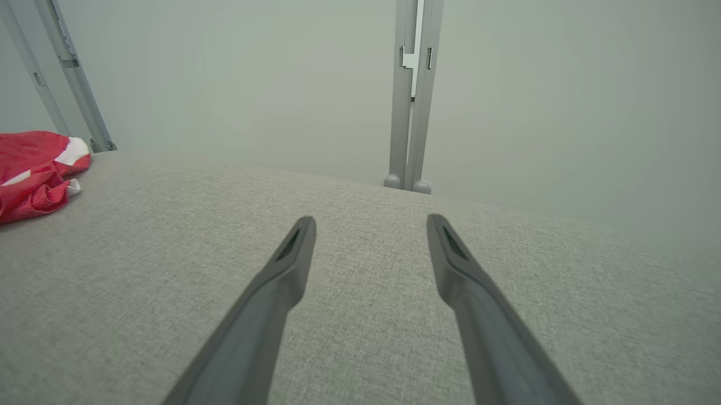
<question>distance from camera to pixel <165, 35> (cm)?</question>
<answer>67.3</answer>
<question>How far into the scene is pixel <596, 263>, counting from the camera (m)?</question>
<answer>0.203</answer>
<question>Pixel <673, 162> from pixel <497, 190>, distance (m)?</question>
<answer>0.280</answer>
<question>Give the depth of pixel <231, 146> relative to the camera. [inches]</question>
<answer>30.4</answer>
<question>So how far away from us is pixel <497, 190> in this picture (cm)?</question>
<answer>57.0</answer>
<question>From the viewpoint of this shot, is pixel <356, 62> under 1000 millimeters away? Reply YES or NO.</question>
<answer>YES.</answer>
